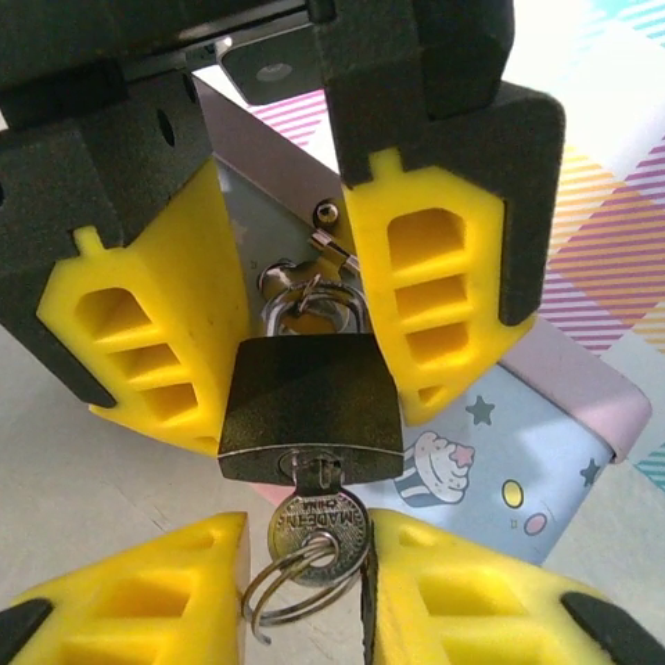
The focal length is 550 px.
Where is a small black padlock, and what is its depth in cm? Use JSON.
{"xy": [309, 409], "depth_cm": 9.3}
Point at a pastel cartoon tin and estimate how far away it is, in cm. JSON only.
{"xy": [510, 471], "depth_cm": 12.3}
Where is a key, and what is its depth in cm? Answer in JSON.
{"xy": [323, 534], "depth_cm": 8.4}
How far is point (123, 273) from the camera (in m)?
0.071
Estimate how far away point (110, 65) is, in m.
0.065
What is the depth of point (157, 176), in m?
0.077
